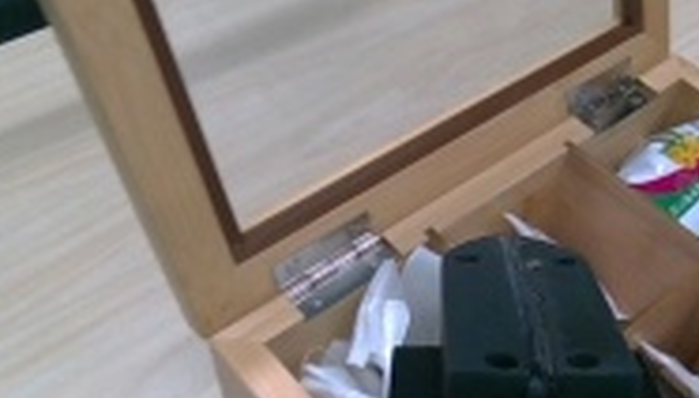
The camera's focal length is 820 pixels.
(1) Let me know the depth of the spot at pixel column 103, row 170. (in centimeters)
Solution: 40.6 cm.
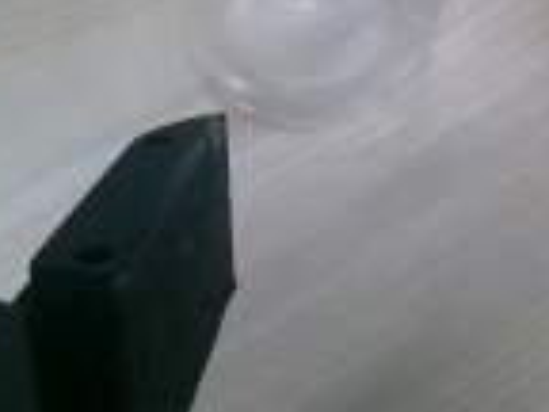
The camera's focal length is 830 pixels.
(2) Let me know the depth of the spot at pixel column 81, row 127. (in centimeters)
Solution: 15.9 cm.
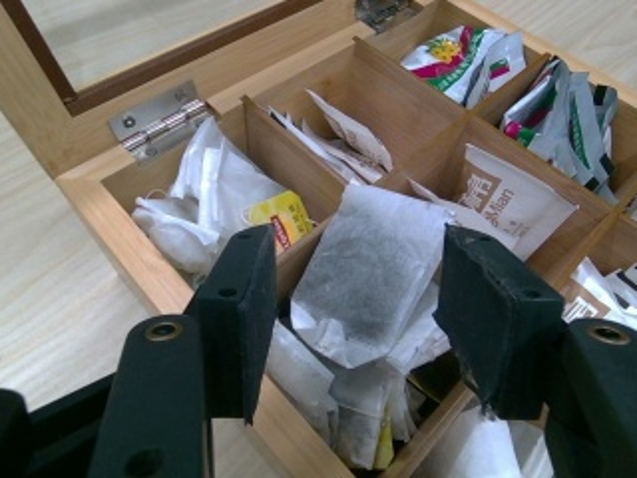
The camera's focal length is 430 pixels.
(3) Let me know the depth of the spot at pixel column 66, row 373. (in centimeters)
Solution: 19.4 cm.
